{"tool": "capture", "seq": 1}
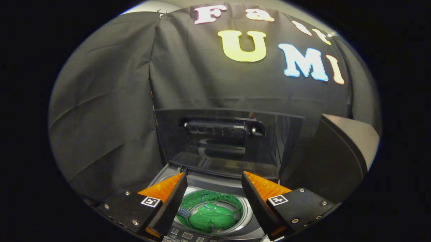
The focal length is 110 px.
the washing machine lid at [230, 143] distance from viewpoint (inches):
10.3
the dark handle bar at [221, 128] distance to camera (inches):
9.3
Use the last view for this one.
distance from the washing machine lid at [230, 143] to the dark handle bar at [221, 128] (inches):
2.2
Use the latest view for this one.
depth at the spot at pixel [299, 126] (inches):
7.4
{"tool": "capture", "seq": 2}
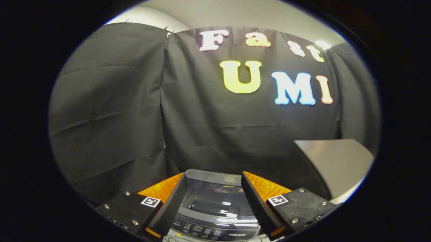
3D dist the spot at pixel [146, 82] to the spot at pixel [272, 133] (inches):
41.1
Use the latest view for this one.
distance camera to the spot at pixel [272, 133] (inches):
31.6
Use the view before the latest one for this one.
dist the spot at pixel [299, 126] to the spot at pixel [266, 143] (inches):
3.5
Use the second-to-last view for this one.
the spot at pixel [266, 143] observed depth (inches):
9.2
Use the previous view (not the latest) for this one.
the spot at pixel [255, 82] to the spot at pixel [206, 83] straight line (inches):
12.0
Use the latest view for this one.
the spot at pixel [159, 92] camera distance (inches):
29.7
